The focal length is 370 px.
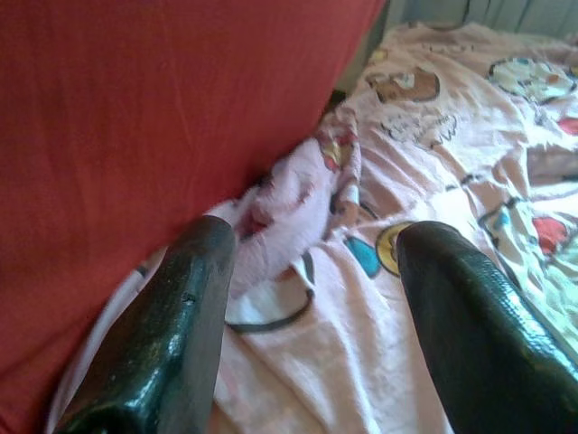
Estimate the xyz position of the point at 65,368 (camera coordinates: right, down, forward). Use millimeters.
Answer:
(-198, 137, 317)

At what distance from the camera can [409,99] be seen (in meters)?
0.80

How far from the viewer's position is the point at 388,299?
35.9 cm

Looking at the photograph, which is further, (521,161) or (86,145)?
(521,161)

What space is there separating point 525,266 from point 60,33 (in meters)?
0.48

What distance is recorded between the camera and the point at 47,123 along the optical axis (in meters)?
0.16

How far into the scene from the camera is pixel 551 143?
590mm

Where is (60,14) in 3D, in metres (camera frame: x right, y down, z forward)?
(-0.088, -0.076, 0.140)

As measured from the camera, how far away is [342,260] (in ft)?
1.21

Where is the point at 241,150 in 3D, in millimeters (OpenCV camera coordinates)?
(-56, -71, 414)

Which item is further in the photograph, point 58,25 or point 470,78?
point 470,78

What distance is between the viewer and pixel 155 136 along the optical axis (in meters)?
0.25

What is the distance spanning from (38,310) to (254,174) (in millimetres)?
323

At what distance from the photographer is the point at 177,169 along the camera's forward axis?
0.31m

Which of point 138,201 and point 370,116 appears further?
point 370,116

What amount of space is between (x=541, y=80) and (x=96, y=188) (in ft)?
3.41

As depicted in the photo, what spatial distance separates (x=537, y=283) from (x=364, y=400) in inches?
10.99

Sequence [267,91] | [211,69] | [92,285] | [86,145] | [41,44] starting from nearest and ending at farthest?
[41,44]
[86,145]
[211,69]
[92,285]
[267,91]

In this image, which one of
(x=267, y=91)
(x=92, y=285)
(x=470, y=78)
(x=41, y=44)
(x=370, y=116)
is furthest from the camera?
(x=470, y=78)

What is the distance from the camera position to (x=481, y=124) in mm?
730

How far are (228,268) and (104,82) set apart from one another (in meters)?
0.14

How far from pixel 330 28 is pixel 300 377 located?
363 millimetres

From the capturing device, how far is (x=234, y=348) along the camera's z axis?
1.000ft
